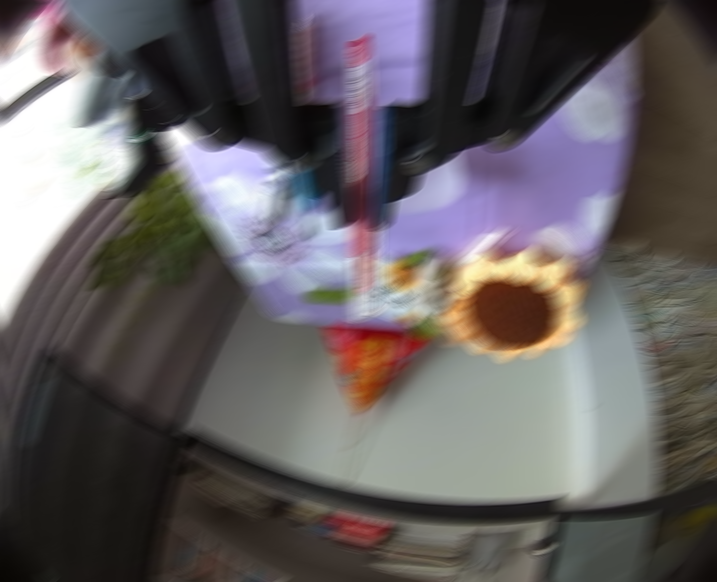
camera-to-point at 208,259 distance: 0.896 m
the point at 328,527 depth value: 0.465 m
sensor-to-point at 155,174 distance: 0.157 m
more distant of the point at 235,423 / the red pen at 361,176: The point at 235,423
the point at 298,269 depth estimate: 0.459 m
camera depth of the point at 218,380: 0.788 m
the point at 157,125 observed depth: 0.138 m
